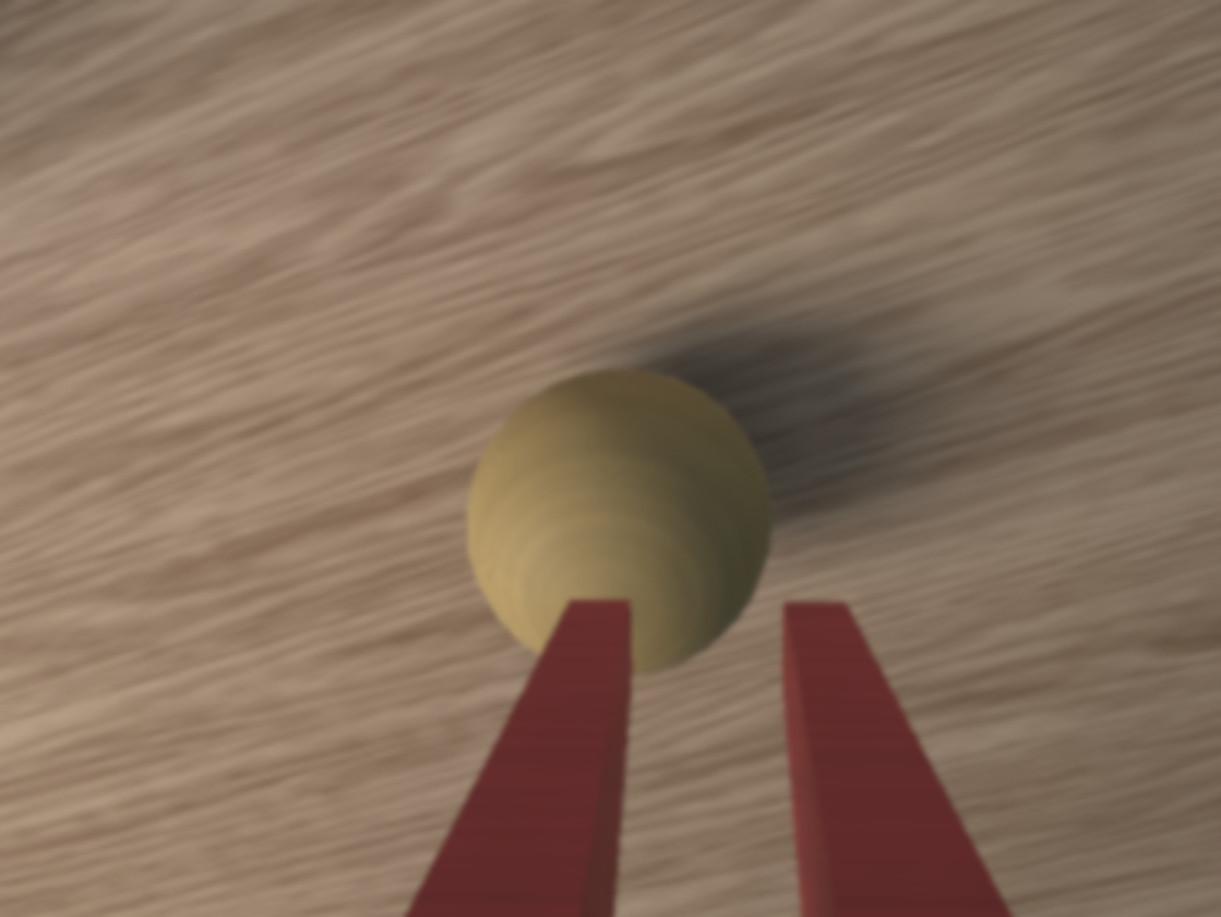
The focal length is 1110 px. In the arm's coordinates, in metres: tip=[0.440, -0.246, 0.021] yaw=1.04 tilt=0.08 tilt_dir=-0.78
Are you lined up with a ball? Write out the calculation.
Ball: pixel (620, 512)
Spot straight below the gripper: (717, 261)
Error right in the image ≈ -0.015 m
Error up in the image ≈ -0.025 m
Image right, in the arm's axes = (cos(yaw), sin(yaw)) = (cos(1.04), sin(1.04)) = (0.506, 0.862)
Image up, in the arm's axes = (-sin(yaw), cos(yaw)) = (-0.862, 0.506)
Move = error right * image right + error up * image up = -0.015 * (0.506, 0.862) + (-0.025) * (-0.862, 0.506) = (0.014, -0.026) m
Target = tip + move = (0.440, -0.246) + (0.014, -0.026) = (0.454, -0.272) m
Distance to move = sqrt(0.014^2 + (-0.026)^2) = 0.030 m
Lined up (within 0.02 m)? 0.030 >= 0.02, so no
